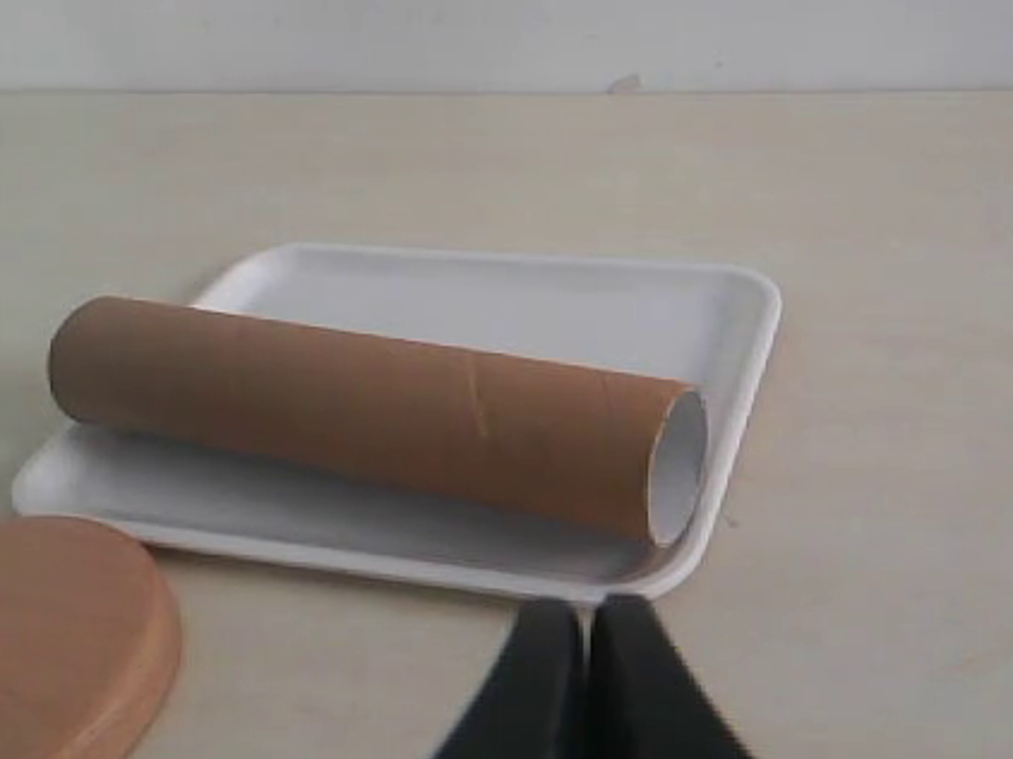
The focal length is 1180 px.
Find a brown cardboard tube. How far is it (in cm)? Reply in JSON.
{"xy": [558, 440], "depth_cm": 36.1}
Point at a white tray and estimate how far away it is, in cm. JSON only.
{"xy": [680, 320], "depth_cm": 49.6}
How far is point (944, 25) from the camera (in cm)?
63.4
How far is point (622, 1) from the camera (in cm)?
68.0
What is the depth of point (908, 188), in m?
0.57
